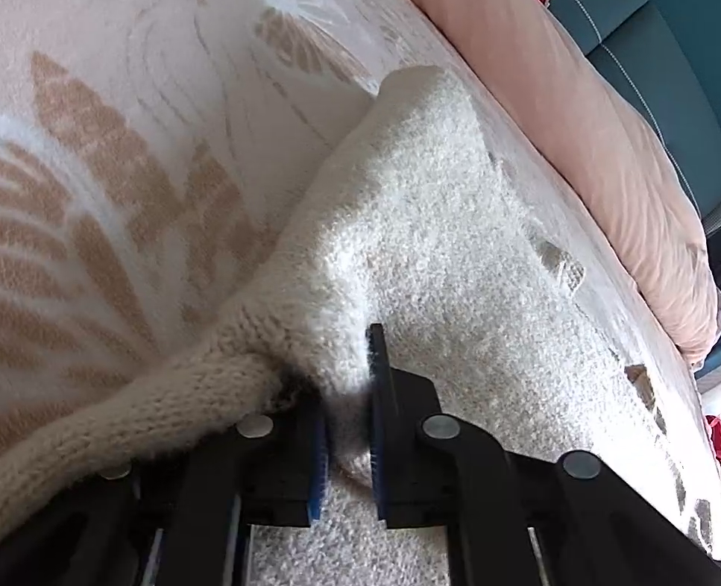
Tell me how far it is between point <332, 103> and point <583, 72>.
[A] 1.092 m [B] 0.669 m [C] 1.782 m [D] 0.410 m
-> B
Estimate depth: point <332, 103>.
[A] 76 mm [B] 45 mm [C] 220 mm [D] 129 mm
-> C
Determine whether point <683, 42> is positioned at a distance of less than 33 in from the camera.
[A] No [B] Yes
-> A
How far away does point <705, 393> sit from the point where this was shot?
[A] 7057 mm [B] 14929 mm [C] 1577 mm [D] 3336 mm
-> C
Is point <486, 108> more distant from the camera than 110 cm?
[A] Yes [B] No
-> B
